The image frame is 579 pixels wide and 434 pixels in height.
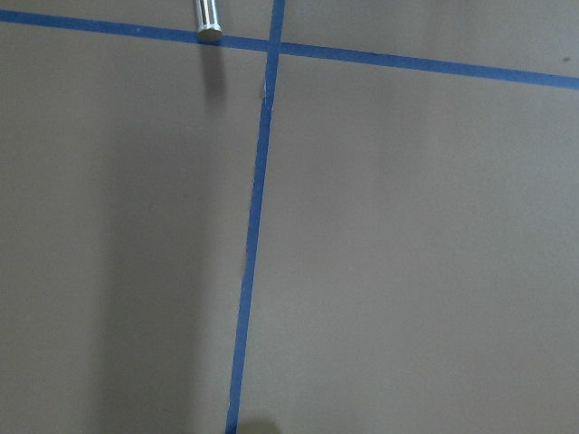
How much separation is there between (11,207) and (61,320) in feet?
0.355

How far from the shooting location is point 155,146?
36.5 cm

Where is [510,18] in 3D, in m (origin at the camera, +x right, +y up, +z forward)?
(0.195, 0.175, 0.370)

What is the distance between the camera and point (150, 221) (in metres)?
0.367

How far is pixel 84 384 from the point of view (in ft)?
1.215

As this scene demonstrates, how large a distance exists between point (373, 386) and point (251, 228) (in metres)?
0.180

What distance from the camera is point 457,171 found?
37.3 centimetres

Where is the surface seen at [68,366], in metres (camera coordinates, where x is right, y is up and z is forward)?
(-0.197, -0.134, 0.369)

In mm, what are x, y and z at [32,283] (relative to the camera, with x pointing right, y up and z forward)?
(-227, -60, 366)

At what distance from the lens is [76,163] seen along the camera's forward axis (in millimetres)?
364

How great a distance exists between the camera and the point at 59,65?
1.182ft

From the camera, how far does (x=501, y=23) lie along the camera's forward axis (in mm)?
370

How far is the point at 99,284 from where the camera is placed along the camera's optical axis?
0.368 m

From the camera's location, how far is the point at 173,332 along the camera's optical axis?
14.61 inches

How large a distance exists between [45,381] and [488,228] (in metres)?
0.417

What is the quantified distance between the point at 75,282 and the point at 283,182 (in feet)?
0.666

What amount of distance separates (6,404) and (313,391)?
0.273 meters

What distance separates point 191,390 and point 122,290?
0.353ft
